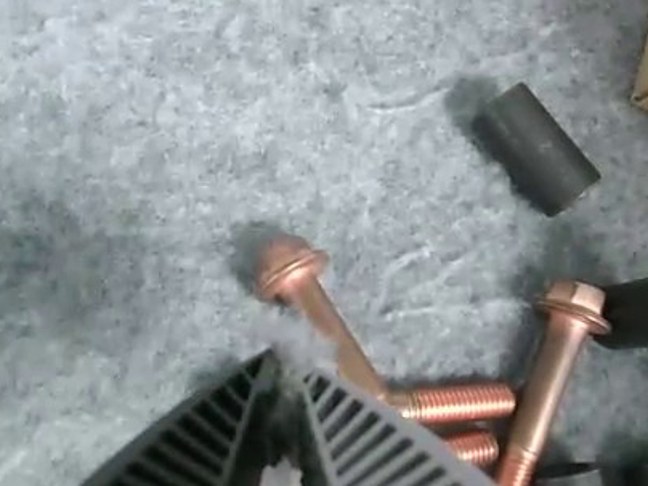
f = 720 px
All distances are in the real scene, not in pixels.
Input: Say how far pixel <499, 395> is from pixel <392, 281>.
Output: They're about 1.5 in apart.
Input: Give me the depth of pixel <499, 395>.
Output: Around 7.1 in.
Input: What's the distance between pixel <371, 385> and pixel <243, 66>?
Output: About 3.6 in, straight-line.
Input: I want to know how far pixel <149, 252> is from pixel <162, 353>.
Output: Roughly 1.0 in in a straight line.
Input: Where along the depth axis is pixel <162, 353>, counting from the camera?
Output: 7.0 in or so.
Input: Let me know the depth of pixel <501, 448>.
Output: Looks like 7.1 in.
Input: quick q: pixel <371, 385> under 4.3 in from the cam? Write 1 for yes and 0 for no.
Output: 0
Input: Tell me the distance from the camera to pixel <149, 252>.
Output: 7.1 in, roughly.
